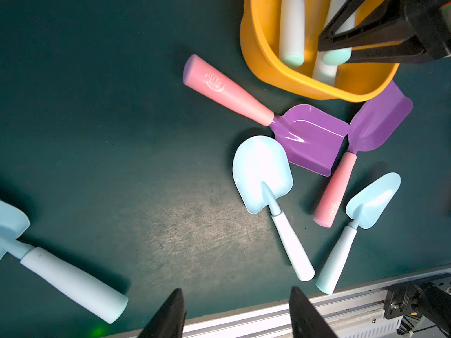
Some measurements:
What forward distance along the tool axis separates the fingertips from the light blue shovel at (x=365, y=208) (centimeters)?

18.8

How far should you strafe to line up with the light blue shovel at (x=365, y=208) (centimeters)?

20.6 right

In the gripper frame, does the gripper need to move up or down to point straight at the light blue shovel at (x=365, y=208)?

down

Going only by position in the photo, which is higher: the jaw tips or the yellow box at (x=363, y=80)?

the yellow box at (x=363, y=80)

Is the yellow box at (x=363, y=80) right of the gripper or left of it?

right

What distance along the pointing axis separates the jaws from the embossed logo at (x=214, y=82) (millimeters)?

132

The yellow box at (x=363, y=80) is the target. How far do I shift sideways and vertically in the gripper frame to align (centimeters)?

14.0 right; 8.4 up

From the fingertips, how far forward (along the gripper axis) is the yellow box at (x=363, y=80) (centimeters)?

17.0

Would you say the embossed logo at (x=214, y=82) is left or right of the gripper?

left

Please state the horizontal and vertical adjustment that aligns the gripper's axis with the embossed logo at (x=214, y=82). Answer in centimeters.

2.1 left; 8.2 up

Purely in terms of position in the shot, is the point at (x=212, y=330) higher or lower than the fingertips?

lower

